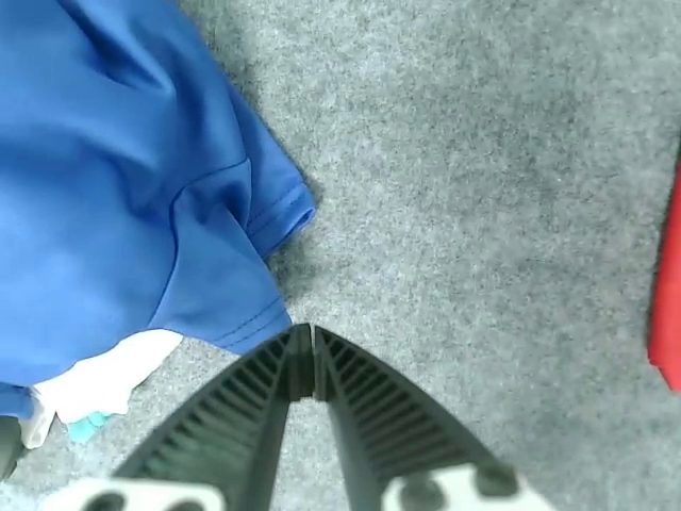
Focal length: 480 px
Q: depth from camera for the red shirt at [668, 287]
Report lengths in centimeters.
A: 23.0 centimeters
Q: Between the red shirt at [668, 287] and the spot at pixel [82, 438], what's the distance in centimeters?
A: 30.2 centimeters
Q: Could you work out the distance between the spot at pixel [9, 35] and the spot at pixel [381, 353] in centimeters?
A: 20.2 centimeters
